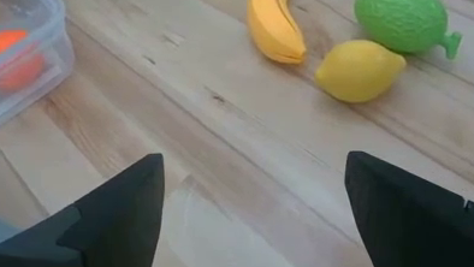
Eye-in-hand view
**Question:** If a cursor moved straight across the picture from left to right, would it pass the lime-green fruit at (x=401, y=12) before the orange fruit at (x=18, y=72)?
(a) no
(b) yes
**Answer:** (a) no

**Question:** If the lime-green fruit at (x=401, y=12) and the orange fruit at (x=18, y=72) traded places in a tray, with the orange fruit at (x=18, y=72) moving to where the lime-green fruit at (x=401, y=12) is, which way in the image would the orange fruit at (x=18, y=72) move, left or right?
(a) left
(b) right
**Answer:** (b) right

